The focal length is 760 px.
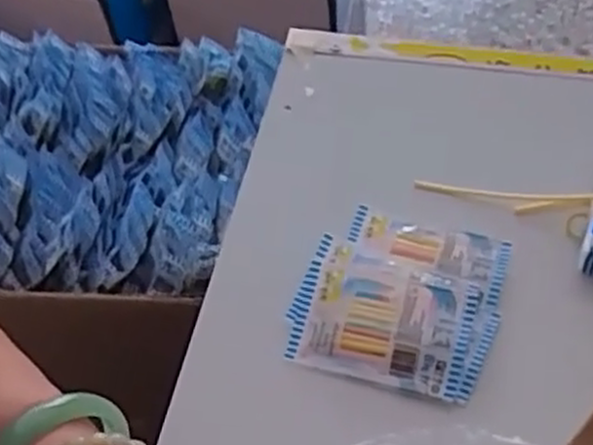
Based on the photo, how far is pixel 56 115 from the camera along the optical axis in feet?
2.37

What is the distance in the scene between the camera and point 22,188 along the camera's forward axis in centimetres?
65.7

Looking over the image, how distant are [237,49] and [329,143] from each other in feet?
0.61

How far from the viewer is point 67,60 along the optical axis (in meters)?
0.77

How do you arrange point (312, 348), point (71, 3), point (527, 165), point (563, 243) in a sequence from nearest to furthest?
point (312, 348) < point (563, 243) < point (527, 165) < point (71, 3)

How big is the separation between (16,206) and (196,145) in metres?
0.16

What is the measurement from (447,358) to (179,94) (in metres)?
0.42

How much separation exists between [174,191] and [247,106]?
0.357ft

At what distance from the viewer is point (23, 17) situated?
102.0 centimetres

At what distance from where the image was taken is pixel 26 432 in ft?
1.02

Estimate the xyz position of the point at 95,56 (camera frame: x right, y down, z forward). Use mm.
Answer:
(-193, -157, 776)

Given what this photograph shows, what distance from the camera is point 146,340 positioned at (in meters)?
0.61

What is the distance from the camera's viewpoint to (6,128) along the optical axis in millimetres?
706

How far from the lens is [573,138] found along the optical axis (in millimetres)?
586

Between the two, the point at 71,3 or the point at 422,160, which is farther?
the point at 71,3

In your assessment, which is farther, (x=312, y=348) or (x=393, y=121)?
(x=393, y=121)

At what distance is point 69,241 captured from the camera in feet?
2.09

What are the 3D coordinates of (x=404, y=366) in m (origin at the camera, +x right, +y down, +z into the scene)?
(0.063, 0.084, 0.436)

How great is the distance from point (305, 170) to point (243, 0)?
0.44 m

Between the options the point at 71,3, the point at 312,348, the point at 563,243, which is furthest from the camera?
the point at 71,3

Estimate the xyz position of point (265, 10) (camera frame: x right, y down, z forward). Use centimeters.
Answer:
(-3.6, -26.0, 99.6)

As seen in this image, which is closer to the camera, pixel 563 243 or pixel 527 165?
pixel 563 243

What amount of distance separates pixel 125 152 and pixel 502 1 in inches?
50.20
